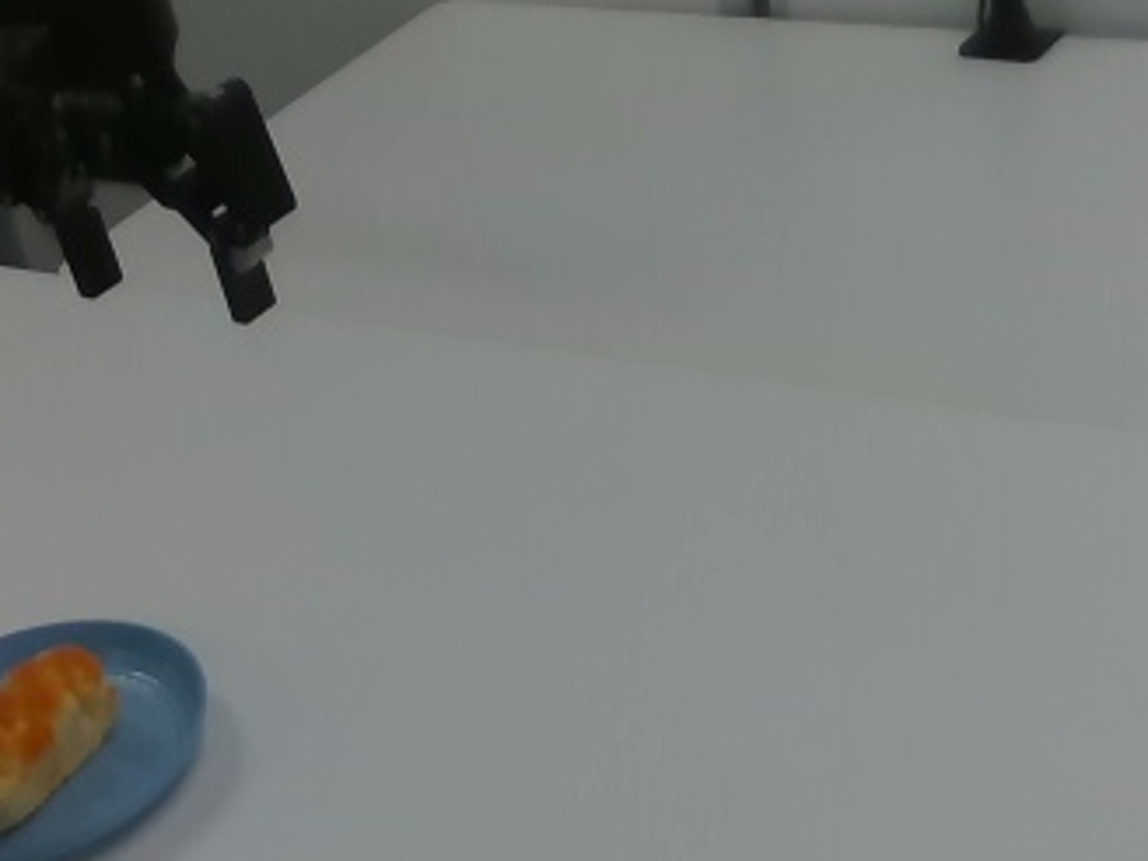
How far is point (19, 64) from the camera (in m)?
0.84
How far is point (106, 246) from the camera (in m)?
0.95
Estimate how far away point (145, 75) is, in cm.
84.9
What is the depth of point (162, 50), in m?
0.85
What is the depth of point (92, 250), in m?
0.94
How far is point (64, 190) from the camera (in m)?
0.91
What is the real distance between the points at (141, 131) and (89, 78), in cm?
3.4
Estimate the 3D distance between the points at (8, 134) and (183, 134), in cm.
9.2
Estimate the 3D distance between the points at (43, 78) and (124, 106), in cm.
3.5
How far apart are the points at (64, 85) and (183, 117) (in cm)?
4.7
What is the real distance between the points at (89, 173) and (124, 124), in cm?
4.1
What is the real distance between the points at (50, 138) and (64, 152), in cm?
0.8
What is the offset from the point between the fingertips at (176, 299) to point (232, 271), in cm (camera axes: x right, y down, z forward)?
3.4, -0.8, -4.3
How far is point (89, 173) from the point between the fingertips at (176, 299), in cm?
6.8
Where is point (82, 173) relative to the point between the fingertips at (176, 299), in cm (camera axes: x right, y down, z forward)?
-3.2, -5.0, -3.4
